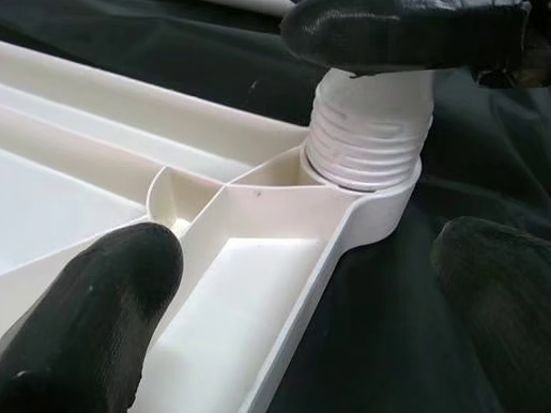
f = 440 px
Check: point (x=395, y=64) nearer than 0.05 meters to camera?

no

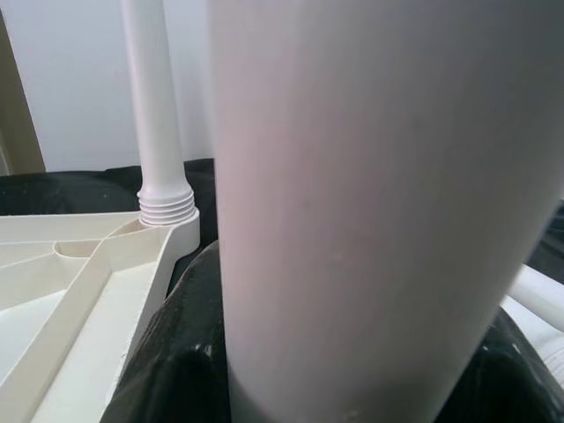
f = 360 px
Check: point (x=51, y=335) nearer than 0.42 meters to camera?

yes

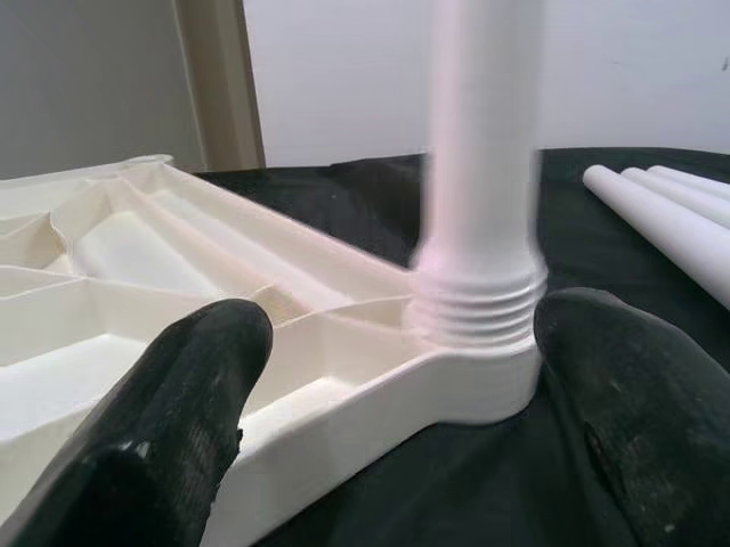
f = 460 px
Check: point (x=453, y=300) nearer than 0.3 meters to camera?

yes

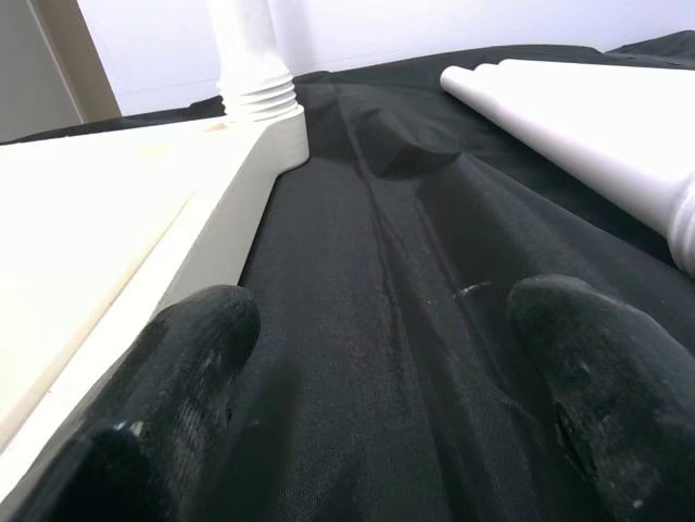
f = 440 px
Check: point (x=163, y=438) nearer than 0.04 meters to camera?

no

